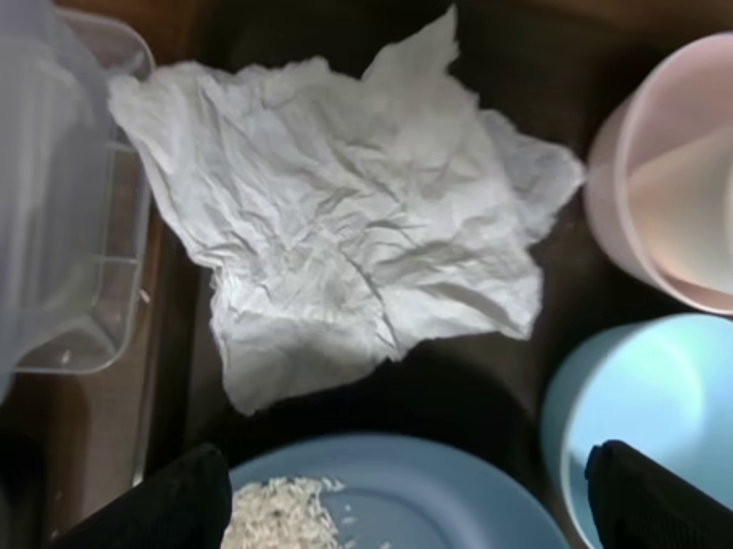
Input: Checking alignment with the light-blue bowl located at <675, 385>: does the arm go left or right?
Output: Right
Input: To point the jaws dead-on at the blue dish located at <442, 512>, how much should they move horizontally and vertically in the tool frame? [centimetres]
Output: Right 1.8 centimetres, down 13.0 centimetres
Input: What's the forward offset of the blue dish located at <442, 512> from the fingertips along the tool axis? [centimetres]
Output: 10.3 centimetres
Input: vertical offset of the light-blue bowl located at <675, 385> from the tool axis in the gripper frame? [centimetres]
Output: Down 9.2 centimetres
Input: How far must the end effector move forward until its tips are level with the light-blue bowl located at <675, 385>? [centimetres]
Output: 14.9 centimetres
